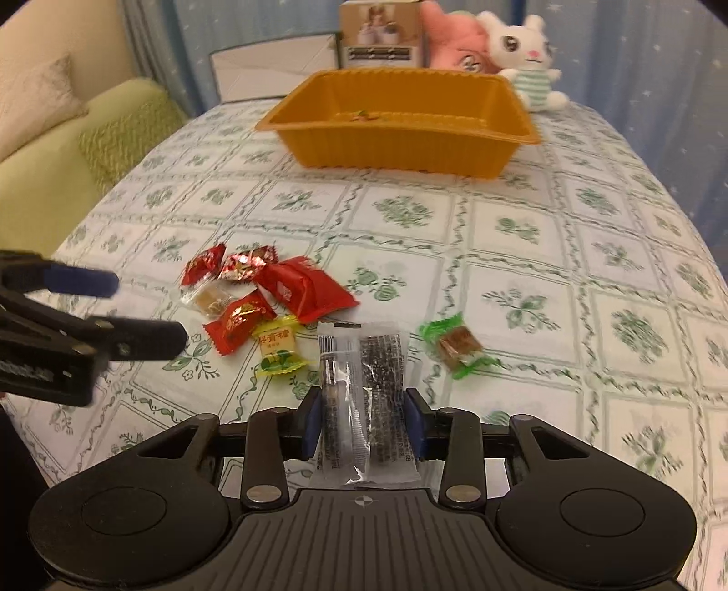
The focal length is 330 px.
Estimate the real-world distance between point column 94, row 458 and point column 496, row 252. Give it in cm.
32.7 centimeters.
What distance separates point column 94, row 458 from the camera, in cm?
16.0 centimeters.
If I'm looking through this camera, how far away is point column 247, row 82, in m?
0.524 meters.
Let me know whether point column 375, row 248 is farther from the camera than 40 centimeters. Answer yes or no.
No.
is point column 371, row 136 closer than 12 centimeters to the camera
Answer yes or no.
No.
